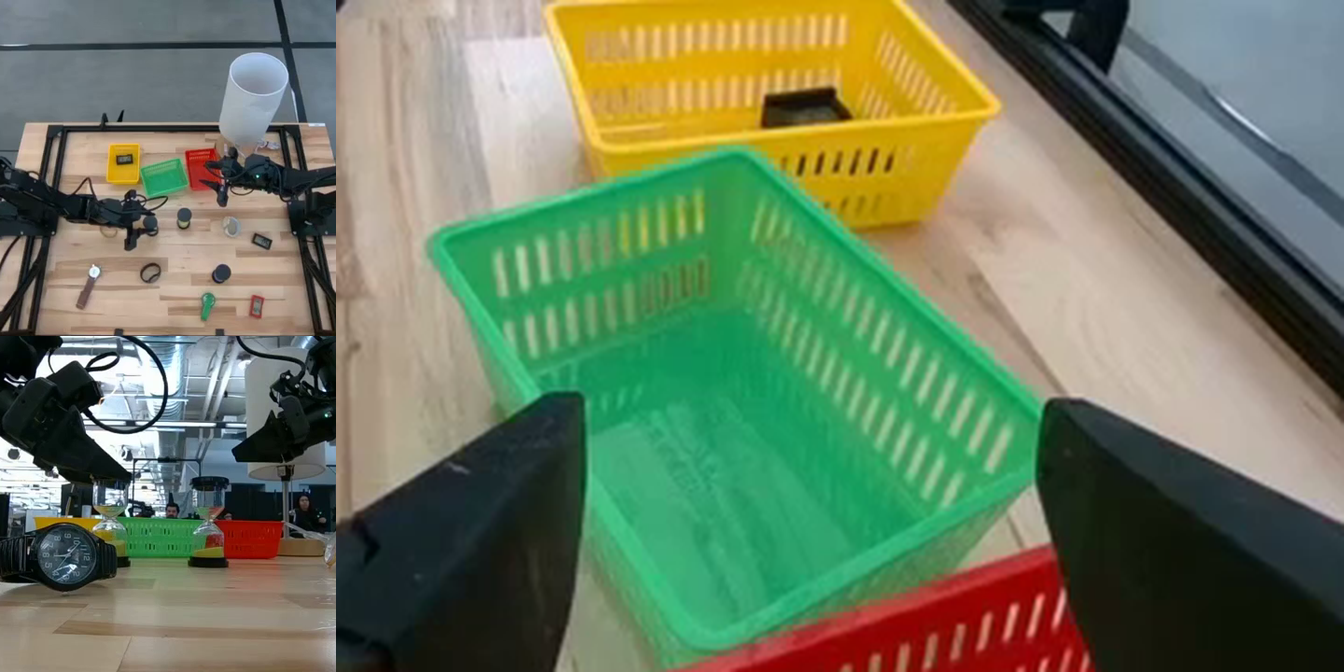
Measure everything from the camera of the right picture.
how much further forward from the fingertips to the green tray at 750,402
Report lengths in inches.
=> Around 7.8 inches
